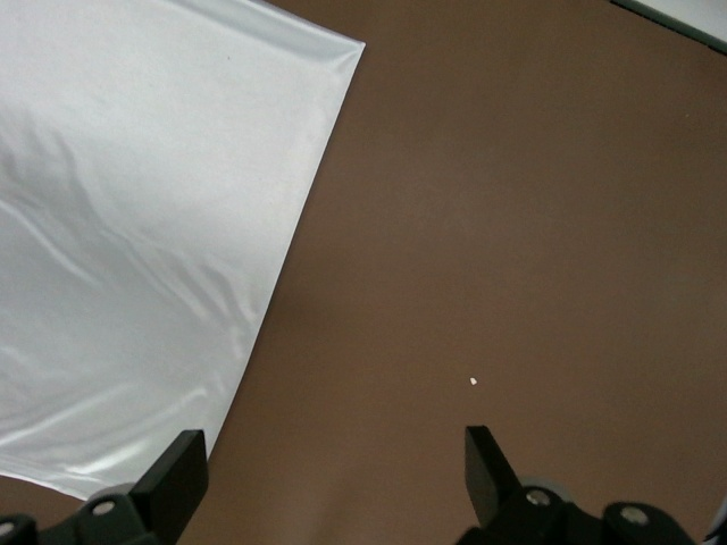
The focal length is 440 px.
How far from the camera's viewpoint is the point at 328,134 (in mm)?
553

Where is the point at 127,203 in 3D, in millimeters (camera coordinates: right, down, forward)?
(-301, -89, 551)

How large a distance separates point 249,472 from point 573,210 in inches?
22.46

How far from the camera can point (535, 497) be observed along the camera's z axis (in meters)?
0.103

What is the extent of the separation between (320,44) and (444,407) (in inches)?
19.75

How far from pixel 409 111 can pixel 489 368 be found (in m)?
0.360

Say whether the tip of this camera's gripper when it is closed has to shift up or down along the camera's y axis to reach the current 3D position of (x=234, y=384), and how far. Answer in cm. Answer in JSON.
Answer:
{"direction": "down", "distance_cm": 8.8}

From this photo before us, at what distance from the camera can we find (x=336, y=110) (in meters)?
0.550

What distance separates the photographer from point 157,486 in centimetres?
11.4

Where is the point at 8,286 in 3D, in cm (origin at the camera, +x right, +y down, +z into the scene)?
(-45.5, 1.6, 55.4)

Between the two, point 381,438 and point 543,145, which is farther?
point 381,438

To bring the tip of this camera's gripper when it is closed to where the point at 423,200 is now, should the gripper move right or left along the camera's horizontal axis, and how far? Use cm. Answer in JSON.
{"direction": "right", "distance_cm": 8.5}

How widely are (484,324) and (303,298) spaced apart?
0.247 m

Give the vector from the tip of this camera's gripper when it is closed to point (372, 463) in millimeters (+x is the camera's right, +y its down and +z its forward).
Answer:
(19, 208, 454)

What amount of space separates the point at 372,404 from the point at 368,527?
18.8cm

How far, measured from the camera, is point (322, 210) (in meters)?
0.567

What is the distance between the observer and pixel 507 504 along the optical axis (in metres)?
0.105

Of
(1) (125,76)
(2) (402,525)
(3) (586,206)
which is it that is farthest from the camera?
(2) (402,525)

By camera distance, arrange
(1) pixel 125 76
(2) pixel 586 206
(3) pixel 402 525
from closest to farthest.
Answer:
1. (1) pixel 125 76
2. (2) pixel 586 206
3. (3) pixel 402 525

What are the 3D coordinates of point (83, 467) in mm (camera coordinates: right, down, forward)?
(-384, 263, 592)

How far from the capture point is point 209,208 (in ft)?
1.829

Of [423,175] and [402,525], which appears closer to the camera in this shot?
[423,175]

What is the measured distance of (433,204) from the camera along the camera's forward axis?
574 mm

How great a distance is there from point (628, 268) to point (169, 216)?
61.6cm

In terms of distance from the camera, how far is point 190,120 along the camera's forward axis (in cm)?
54.2

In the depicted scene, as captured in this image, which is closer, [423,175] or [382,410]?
[423,175]

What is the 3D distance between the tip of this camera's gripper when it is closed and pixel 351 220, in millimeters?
427
